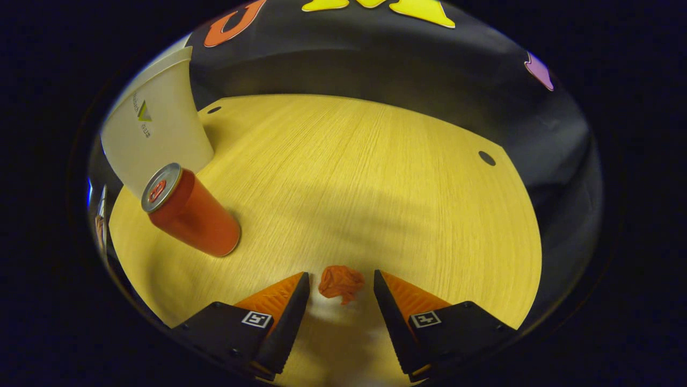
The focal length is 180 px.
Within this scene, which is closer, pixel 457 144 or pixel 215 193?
pixel 215 193

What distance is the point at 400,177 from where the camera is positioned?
23.2 cm

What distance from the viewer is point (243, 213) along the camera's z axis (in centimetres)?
18.4

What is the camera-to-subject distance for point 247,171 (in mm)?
225

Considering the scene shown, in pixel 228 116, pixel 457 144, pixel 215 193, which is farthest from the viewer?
pixel 228 116

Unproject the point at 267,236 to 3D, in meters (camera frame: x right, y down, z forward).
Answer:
(-0.085, 0.047, 0.171)

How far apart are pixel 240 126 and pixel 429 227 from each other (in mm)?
426

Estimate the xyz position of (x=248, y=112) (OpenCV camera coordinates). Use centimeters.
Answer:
(-25.7, -26.1, 34.6)

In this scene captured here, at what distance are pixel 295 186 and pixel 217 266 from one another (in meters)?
0.152

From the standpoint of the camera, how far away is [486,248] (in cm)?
16.8

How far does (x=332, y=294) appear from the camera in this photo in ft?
0.429

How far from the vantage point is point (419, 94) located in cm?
32.4

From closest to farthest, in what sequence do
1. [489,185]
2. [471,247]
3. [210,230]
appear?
[210,230] → [471,247] → [489,185]

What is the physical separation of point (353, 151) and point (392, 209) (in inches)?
4.83

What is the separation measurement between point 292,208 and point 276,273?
8.6 cm

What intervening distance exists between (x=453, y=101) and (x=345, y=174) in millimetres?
372

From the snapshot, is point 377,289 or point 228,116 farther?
point 228,116

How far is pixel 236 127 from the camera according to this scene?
0.992 feet

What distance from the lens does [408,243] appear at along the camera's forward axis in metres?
0.175

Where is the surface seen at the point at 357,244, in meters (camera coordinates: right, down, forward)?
(0.014, 0.055, 0.173)

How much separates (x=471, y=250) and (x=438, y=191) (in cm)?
10.8

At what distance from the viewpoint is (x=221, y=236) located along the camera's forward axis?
5.08 inches

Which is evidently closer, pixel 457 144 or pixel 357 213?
pixel 357 213
